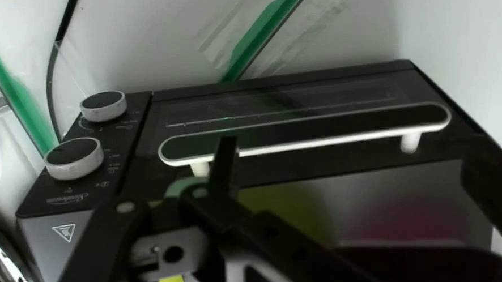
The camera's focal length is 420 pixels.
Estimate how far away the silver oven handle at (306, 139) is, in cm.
29.0
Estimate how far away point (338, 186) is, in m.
0.306
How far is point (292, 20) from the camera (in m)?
0.470
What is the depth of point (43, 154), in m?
0.500
